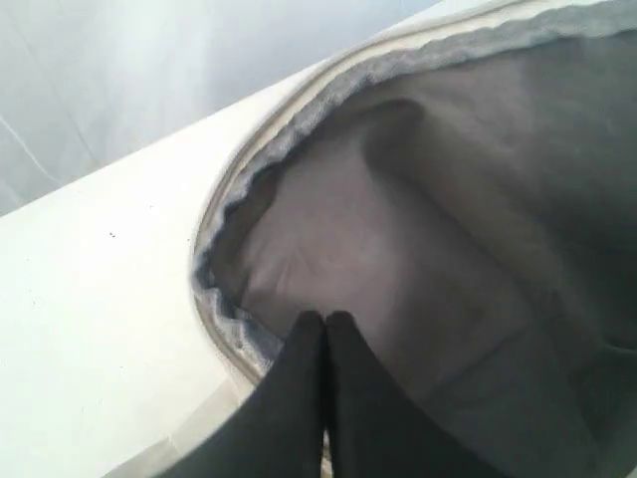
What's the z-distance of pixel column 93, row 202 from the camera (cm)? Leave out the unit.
42.0
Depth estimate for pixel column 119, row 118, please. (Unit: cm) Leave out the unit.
48.0
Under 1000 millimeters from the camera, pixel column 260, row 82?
Yes.
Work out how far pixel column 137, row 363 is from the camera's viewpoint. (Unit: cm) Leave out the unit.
32.7
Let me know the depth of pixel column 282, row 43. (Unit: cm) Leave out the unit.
53.2
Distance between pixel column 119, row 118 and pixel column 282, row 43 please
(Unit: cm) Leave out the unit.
18.6
